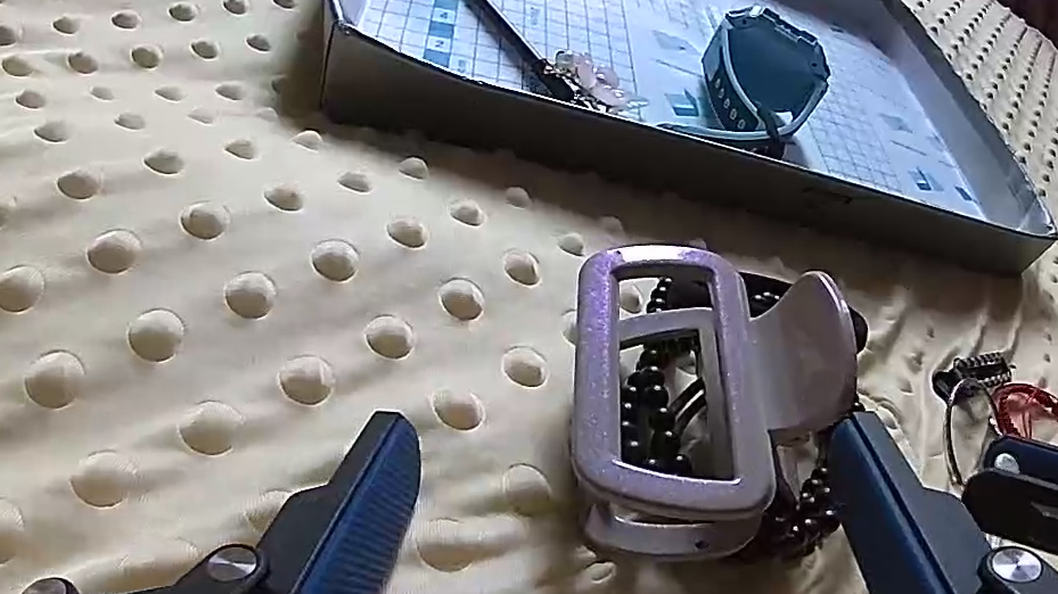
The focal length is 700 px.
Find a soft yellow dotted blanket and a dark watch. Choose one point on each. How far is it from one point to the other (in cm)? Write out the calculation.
Soft yellow dotted blanket: at (47, 159), depth ≈ 11.4 cm
Dark watch: at (764, 68), depth ≈ 29.6 cm
Difference in the image plane ≈ 19.7 cm
Depth difference = 29.6 - 11.4 = 18.2 cm
Distance = √(difference in the image plane² + depth difference²) = √(19.7² + 18.2²) = 26.8 cm
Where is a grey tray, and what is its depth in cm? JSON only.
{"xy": [673, 148], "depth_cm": 22.3}
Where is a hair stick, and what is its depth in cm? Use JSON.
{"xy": [483, 7], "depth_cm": 28.1}
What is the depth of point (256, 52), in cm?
20.4
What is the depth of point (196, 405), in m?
0.10
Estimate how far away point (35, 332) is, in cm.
9.1
